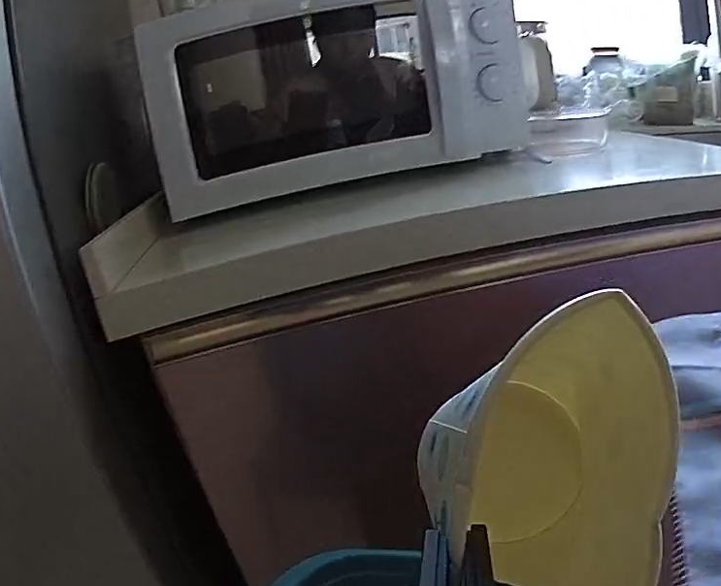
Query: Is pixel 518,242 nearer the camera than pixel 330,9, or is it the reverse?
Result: pixel 518,242
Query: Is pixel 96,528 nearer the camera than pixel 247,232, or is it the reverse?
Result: pixel 96,528
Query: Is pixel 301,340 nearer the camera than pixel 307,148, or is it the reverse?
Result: pixel 301,340
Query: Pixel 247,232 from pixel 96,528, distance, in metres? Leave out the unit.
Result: 0.317
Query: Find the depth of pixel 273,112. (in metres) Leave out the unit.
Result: 0.673
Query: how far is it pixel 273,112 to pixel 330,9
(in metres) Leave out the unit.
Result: 0.137
